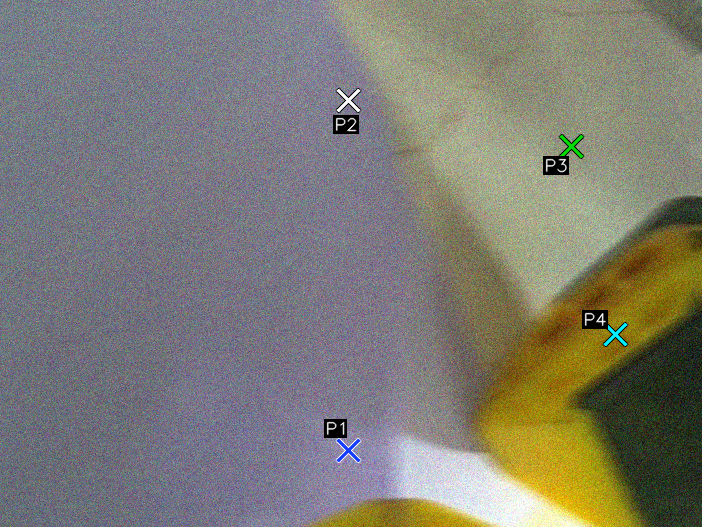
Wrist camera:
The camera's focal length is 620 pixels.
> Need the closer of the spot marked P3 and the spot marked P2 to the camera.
the spot marked P2
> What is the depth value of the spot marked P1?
around 0.127 m
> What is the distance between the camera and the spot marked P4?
around 0.118 m
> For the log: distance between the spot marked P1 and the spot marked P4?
around 0.059 m
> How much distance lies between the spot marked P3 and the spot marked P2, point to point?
around 0.067 m
